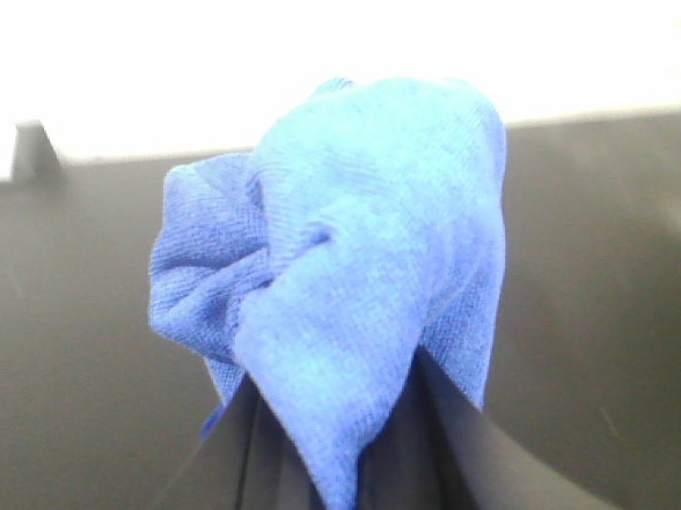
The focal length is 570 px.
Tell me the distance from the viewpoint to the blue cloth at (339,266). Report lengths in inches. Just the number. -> 3.7
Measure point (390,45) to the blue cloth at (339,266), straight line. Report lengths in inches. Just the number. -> 30.7
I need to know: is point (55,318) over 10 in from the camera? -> yes
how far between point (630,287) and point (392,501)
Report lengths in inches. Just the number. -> 21.9
